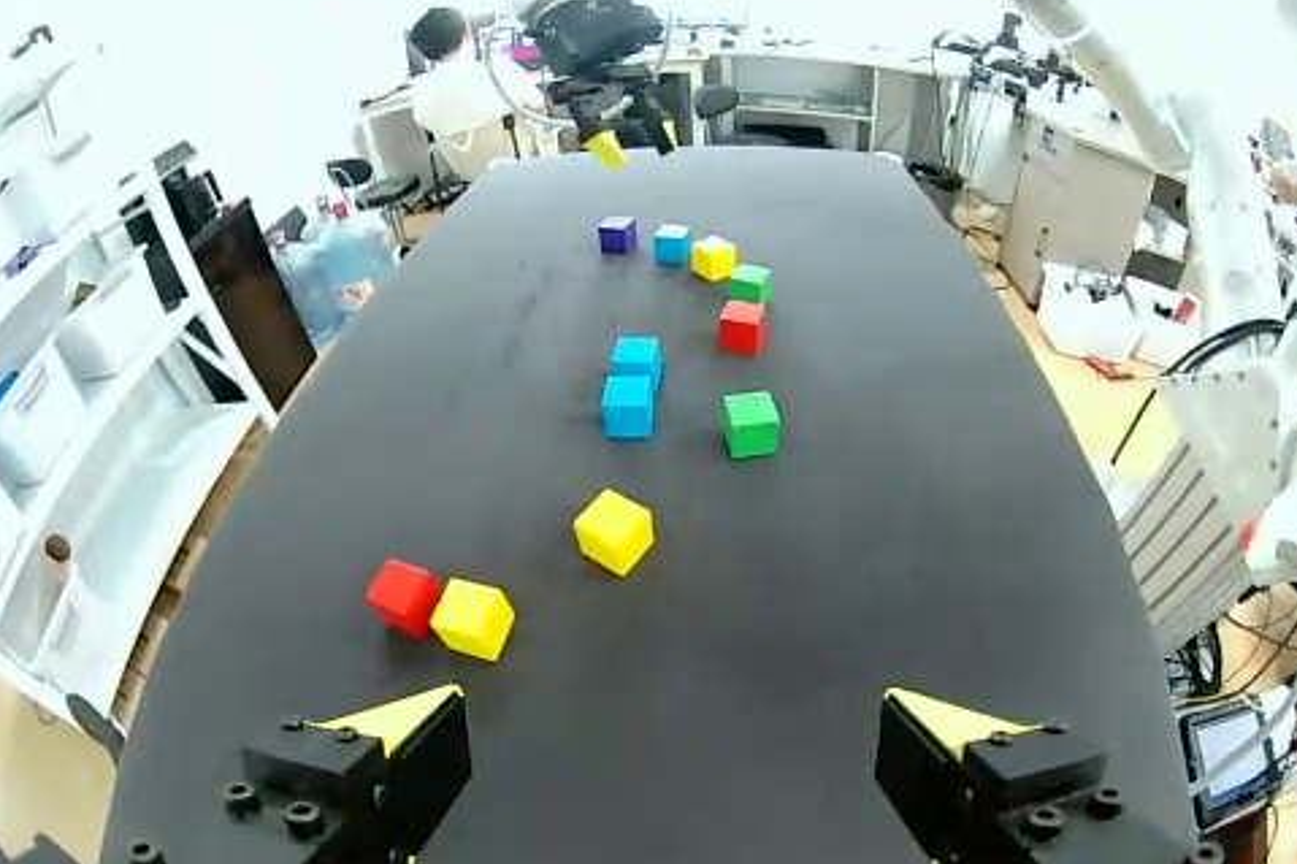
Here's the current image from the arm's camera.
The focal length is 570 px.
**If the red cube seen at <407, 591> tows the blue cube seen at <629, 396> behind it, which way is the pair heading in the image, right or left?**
left

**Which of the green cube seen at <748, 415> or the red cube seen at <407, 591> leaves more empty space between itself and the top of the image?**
the red cube

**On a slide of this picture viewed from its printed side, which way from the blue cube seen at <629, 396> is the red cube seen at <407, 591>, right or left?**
left

